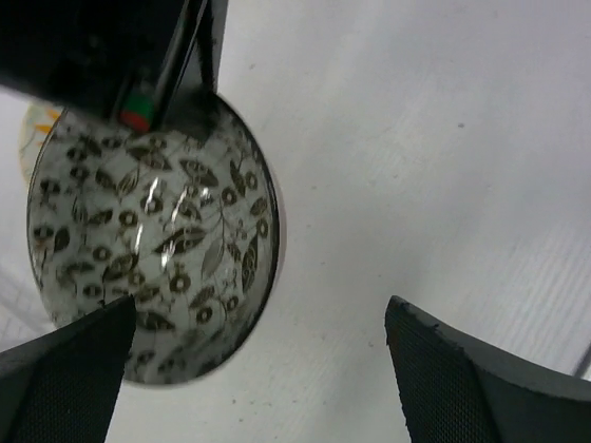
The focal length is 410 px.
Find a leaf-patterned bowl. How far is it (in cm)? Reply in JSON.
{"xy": [160, 216], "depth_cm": 19.4}
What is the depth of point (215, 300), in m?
0.185
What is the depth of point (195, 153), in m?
0.179
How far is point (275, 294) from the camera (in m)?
0.328
